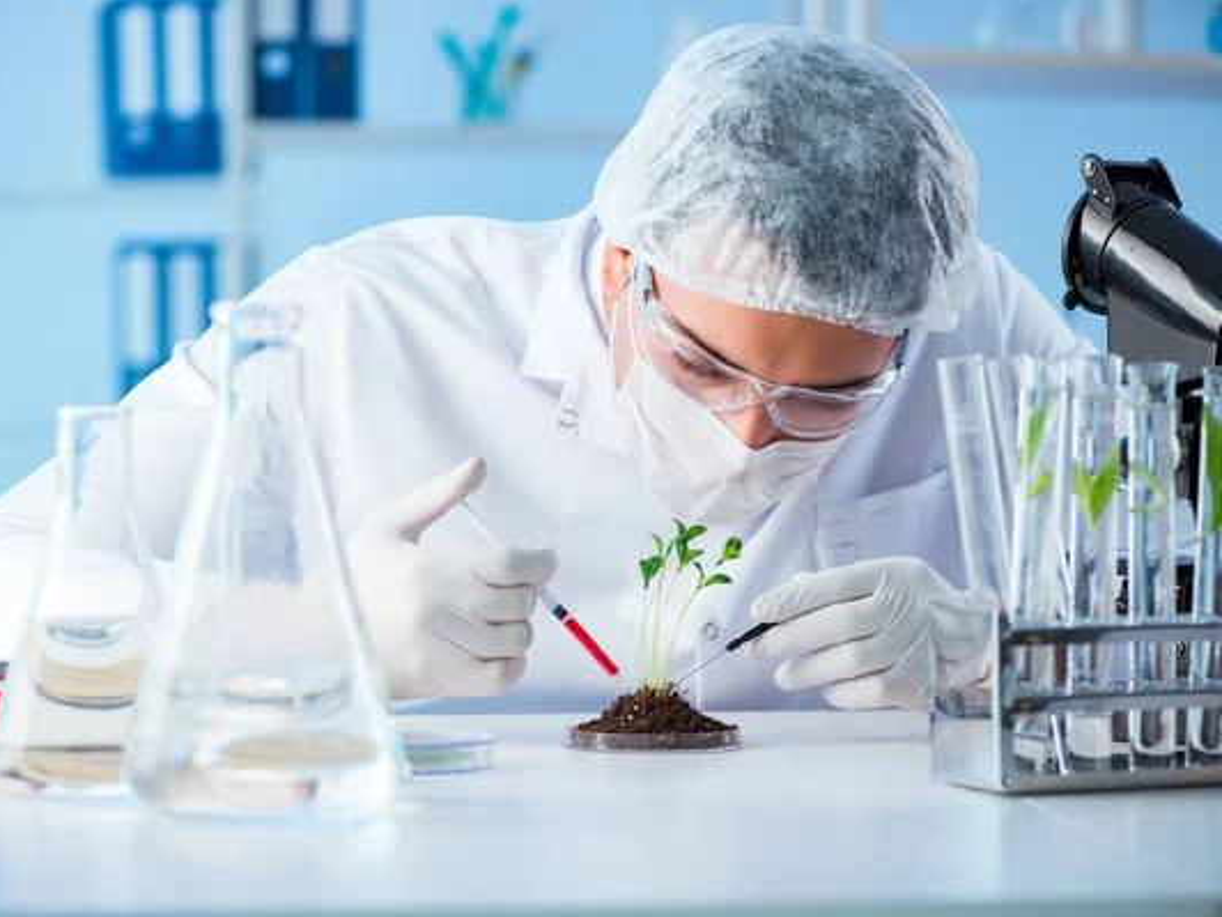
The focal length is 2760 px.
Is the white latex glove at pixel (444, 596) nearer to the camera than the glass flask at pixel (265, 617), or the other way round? glass flask
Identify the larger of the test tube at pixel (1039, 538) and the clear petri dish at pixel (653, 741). test tube
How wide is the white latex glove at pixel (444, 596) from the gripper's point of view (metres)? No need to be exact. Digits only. 0.1
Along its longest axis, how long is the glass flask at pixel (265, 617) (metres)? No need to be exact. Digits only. 0.2
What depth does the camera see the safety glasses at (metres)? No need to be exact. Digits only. 1.6
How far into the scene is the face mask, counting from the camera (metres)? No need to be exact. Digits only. 1.7
